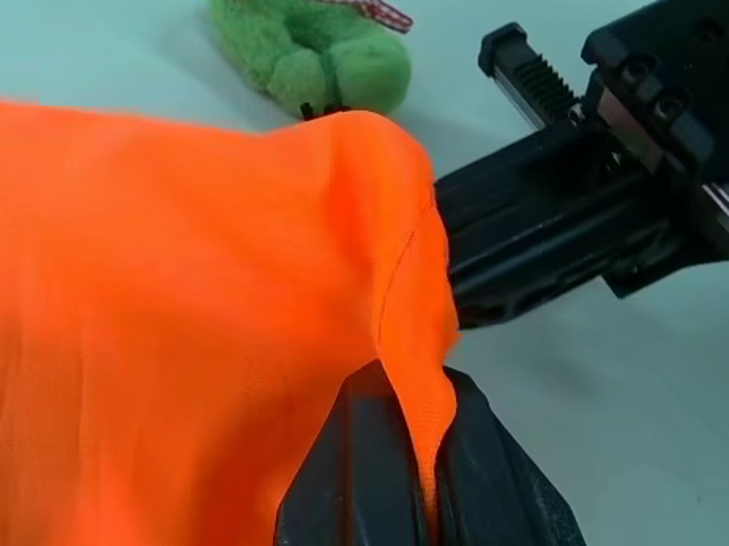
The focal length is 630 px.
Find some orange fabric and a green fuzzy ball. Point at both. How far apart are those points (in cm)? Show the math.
Orange fabric: pixel (109, 316), depth ≈ 10.5 cm
Green fuzzy ball: pixel (287, 41), depth ≈ 22.0 cm
Offset across the image ≈ 10.3 cm
Depth offset = 22.0 − 10.5 = 11.5 cm
Total distance = √(offset across the image² + depth offset²) = √(10.3² + 11.5²) = 15.4 cm
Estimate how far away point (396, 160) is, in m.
0.106
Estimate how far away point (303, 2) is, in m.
0.223
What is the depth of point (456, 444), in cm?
7.0
